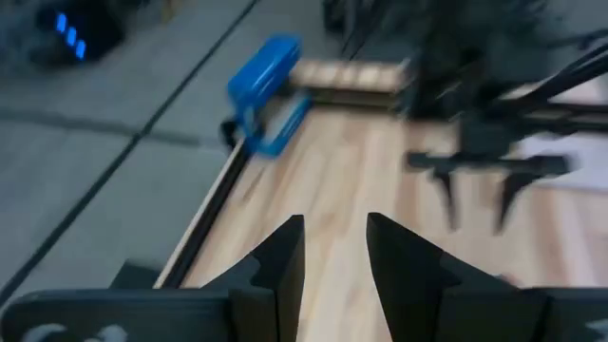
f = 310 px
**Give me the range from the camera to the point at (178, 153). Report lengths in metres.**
1.88 metres.

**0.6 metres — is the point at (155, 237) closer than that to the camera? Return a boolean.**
False

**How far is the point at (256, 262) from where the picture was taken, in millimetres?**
69 millimetres.

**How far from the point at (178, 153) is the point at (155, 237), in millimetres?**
572 millimetres.

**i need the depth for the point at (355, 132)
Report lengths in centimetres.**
68 centimetres.

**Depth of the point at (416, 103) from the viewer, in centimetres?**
67 centimetres.

